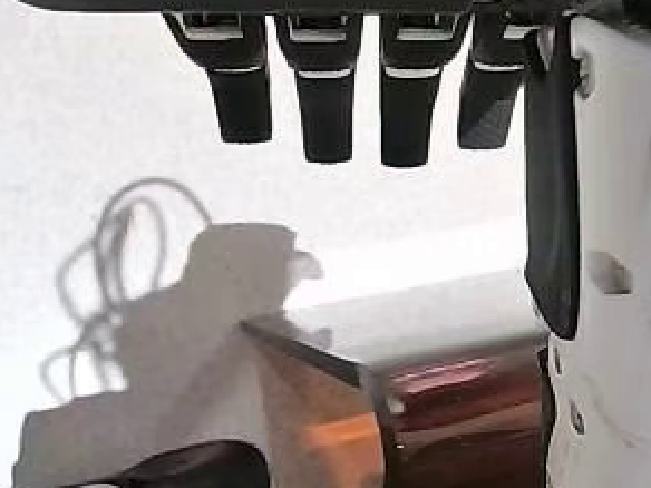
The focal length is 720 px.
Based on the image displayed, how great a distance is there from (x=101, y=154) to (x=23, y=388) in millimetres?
195

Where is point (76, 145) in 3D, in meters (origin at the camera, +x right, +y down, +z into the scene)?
(-0.207, -0.083, 0.621)

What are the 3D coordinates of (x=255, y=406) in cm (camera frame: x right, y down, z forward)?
(-5.6, 13.2, 60.3)

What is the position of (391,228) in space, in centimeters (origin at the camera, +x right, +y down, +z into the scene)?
(6.1, -1.4, 66.3)

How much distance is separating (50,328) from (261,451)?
19.2 centimetres

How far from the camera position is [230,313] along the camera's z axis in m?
0.616

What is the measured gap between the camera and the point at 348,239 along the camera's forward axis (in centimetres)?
65.3

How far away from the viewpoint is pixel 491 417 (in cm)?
26.0

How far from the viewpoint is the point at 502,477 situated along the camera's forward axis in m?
0.271

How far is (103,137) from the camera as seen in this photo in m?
0.628

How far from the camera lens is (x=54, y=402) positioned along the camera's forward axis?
57.4 centimetres

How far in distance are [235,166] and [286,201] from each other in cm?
5.5

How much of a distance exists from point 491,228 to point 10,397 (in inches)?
16.91

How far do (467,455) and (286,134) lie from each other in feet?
1.473

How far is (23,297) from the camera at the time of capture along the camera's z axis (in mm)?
585

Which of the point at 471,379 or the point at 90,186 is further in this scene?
the point at 90,186

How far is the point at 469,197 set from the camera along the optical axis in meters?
0.685

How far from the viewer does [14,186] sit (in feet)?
1.979

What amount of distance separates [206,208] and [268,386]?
0.160 meters

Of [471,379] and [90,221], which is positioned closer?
[471,379]
